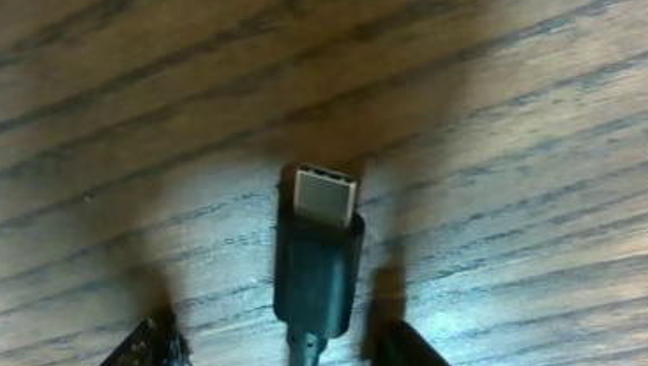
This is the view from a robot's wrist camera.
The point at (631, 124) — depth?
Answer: 8.1 centimetres, roughly.
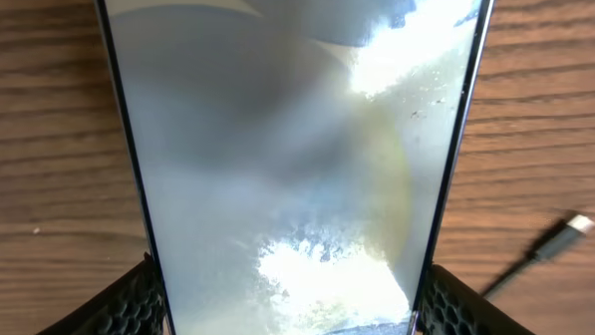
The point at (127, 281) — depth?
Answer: 7.8 centimetres, roughly.
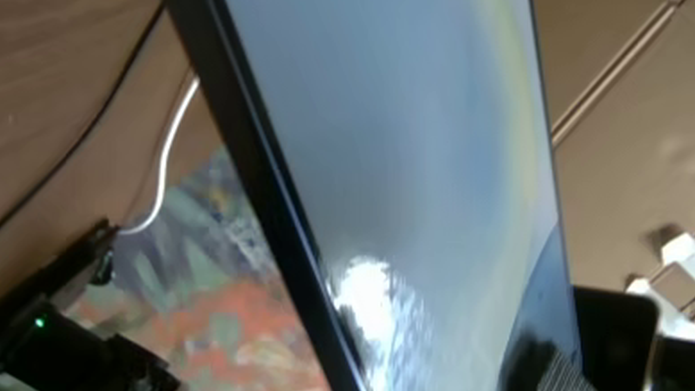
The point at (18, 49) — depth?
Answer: 32.2 centimetres, roughly.
